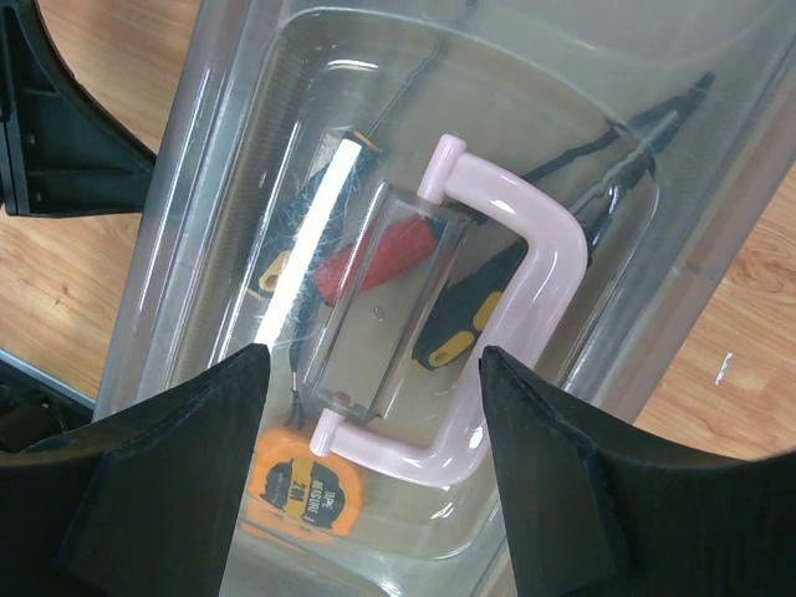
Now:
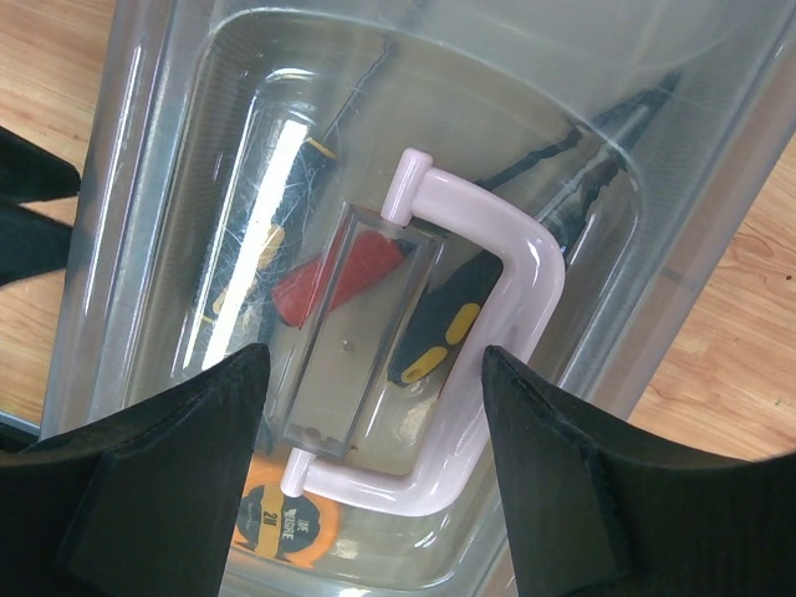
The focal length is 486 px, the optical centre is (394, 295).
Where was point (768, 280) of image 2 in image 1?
out of view
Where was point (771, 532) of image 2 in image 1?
on the gripper
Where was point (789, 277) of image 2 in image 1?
out of view
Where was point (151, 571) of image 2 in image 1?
on the gripper
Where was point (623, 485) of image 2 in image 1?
on the gripper
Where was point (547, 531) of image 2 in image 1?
on the gripper
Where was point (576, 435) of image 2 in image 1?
on the gripper
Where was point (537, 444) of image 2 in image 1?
on the gripper
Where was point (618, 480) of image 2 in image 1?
on the gripper
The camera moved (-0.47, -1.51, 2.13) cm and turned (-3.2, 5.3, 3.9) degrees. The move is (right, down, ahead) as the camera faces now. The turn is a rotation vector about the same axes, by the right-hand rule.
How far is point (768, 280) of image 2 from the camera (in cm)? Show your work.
Same point in image 1: out of view, so can't triangulate
Estimated depth ≈ 35.0 cm
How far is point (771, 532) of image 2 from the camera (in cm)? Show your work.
Same point in image 1: it moves with the camera, so can't triangulate
Estimated depth ≈ 4.1 cm
